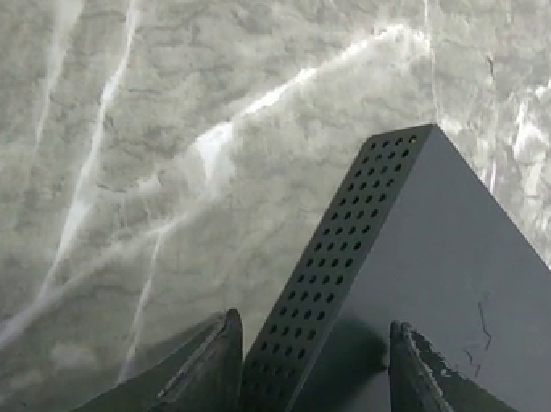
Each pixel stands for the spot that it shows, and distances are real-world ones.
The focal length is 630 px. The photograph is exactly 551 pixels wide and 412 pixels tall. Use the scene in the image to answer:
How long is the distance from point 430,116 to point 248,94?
2.74 inches

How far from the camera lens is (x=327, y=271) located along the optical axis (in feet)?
0.517

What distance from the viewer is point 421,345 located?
120 millimetres

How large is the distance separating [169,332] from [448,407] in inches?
2.99

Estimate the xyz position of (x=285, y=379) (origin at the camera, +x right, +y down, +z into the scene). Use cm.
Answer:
(0.2, 3.9, 14.1)

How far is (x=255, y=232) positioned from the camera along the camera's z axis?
0.161 meters

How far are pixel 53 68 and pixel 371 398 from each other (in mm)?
101

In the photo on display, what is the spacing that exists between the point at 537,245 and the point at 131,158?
16.2cm

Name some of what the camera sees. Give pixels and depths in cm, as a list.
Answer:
- switch (471, 303): 17.2 cm

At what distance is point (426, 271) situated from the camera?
163 mm

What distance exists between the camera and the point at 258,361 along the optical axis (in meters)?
0.151

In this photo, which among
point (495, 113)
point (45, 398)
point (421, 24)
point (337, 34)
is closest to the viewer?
point (45, 398)

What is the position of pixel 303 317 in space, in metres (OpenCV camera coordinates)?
(0.007, 0.027, 0.151)

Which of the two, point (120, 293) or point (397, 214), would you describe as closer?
point (120, 293)

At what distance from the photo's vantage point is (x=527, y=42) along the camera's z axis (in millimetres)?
239

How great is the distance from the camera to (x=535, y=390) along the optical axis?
0.186 meters

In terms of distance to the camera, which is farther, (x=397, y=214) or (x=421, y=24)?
(x=421, y=24)

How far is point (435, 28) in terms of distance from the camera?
20.7 cm
